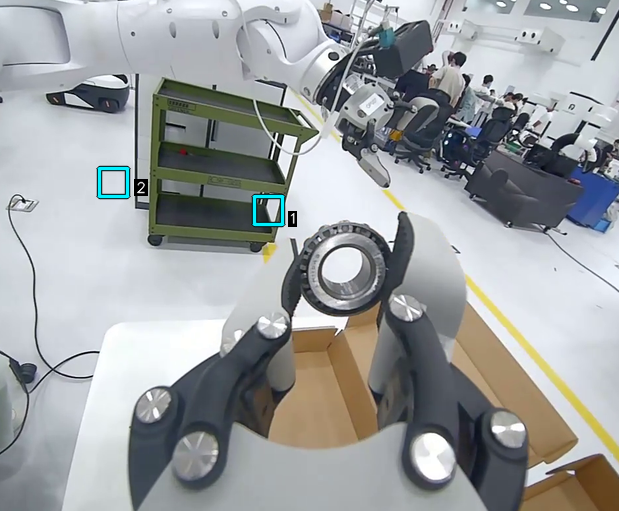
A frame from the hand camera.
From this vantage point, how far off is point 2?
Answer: Around 1.96 metres
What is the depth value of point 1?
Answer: Around 1.89 metres
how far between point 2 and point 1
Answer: Around 0.98 metres
